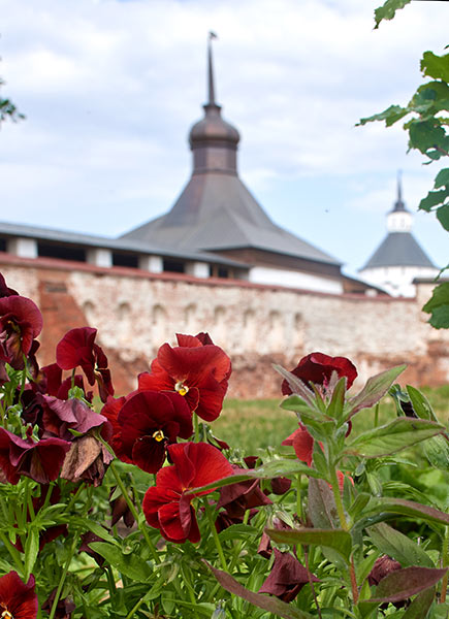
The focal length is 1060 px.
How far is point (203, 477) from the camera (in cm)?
65.6
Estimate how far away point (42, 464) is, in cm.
68.3
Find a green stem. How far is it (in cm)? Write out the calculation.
Pixel: (134, 513)
Edges: (110, 462), (159, 562)
Size in pixels = √((159 − 110)² + (562 − 462)²) = 111 px
True size ≈ 7.2 cm
Depth = focal length × true size / size in pixels = 1060 × 7.2 / 111 = 68.8 cm
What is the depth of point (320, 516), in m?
0.60
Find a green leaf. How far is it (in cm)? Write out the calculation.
Pixel: (262, 474)
Edges: (186, 491), (317, 470)
Size in pixels = √((317 − 186)² + (491 − 470)²) = 133 px
True size ≈ 7.1 cm
Depth = focal length × true size / size in pixels = 1060 × 7.1 / 133 = 56.6 cm
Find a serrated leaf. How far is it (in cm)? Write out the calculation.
Pixel: (393, 436)
Edges: (345, 451), (443, 426)
Size in pixels = √((443 − 345)² + (451 − 426)²) = 101 px
True size ≈ 5.4 cm
Depth = focal length × true size / size in pixels = 1060 × 5.4 / 101 = 56.7 cm
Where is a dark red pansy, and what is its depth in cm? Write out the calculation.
Pixel: (177, 487)
Edges: (161, 533), (206, 444)
Size in pixels = √((206 − 161)² + (533 − 444)²) = 100 px
True size ≈ 6.2 cm
Depth = focal length × true size / size in pixels = 1060 × 6.2 / 100 = 65.7 cm
